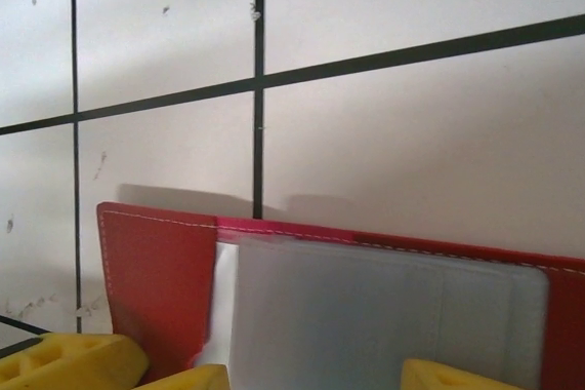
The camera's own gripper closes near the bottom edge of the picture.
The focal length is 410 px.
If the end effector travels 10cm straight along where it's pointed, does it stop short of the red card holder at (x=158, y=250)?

No

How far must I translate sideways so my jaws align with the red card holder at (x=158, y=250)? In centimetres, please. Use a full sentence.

The horizontal offset in the image from the tool tip to the red card holder at (x=158, y=250) is 5.1cm to the left.

